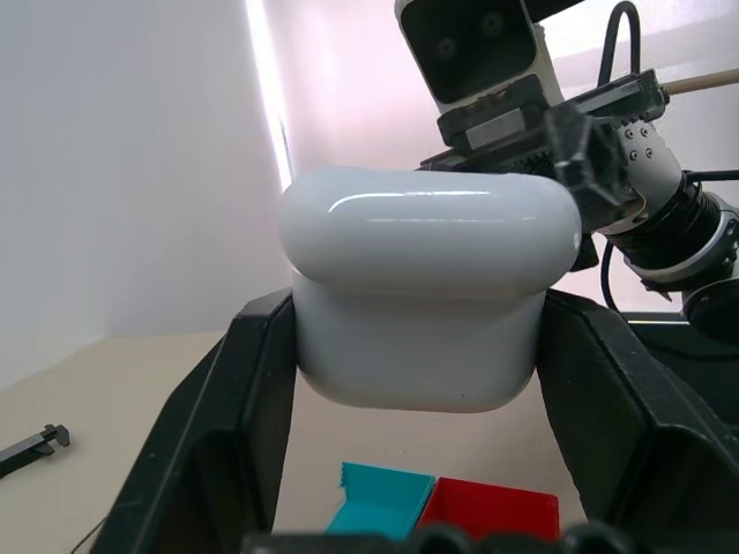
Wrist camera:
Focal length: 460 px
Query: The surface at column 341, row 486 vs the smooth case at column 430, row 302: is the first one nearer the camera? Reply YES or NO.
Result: NO
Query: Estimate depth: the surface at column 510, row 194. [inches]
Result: It's 2.9 inches away.
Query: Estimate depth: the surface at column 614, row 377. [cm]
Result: Roughly 6.5 centimetres from the viewpoint.
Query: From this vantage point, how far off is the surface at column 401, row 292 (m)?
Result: It's about 0.081 metres away.
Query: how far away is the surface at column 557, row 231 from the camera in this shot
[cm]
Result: About 7.2 centimetres from the camera.
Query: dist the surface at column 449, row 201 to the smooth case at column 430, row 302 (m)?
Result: About 0.021 metres.
